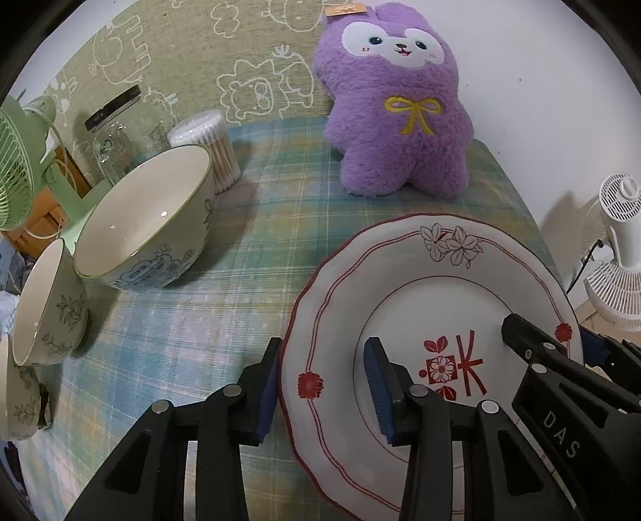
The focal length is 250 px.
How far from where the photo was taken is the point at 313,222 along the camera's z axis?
0.183 metres

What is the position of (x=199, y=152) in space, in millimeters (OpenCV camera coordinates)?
(-87, -89, 140)

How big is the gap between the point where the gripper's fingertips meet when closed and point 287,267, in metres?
0.059

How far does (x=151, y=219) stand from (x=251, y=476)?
0.199 m

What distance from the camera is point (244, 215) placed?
19.5 centimetres

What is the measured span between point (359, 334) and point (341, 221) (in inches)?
3.59

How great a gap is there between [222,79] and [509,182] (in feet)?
1.193

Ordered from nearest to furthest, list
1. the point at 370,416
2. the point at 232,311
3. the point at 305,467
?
the point at 305,467
the point at 370,416
the point at 232,311

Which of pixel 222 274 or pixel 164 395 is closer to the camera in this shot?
pixel 164 395

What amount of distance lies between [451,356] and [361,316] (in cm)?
5.7

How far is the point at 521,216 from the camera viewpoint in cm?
17.3

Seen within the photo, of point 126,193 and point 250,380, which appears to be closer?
point 250,380

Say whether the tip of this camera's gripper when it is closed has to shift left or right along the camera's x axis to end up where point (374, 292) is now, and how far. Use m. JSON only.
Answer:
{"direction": "right", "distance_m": 0.028}

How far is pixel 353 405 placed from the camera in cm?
10.7

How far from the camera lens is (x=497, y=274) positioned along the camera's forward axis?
0.416ft

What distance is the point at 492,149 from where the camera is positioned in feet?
0.877

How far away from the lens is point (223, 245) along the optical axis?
7.10 inches

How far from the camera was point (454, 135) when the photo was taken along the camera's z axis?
146 millimetres

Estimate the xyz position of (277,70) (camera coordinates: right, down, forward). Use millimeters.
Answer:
(-54, -248, 211)

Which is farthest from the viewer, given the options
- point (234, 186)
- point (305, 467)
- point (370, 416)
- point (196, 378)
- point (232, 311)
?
point (234, 186)

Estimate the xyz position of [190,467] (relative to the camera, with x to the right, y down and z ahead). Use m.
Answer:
(-0.080, 0.113, 0.100)

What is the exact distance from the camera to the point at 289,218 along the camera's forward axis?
187mm

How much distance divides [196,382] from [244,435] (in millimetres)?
86

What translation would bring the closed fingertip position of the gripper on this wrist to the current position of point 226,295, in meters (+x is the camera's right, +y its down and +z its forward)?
(-0.065, -0.024, 0.027)

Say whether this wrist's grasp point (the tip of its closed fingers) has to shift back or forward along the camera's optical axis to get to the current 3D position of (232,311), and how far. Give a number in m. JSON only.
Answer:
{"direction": "forward", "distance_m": 0.020}

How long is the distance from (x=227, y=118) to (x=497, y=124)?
37.9 centimetres

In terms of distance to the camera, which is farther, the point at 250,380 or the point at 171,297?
the point at 171,297
